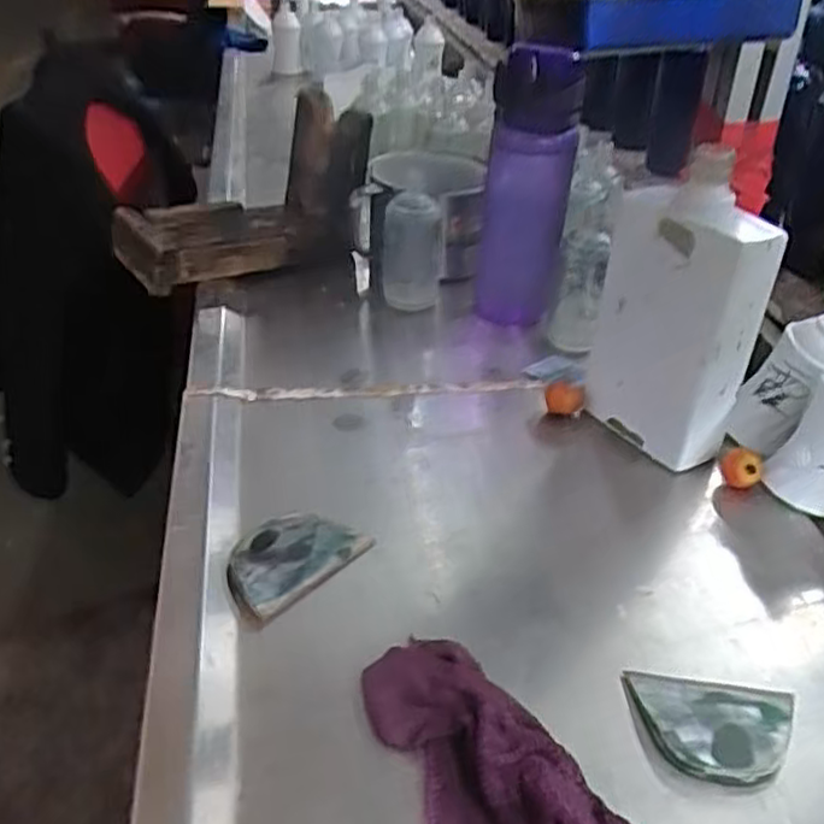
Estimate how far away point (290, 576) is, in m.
0.478
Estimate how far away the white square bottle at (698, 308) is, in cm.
57.8
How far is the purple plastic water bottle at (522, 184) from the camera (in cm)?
70.7
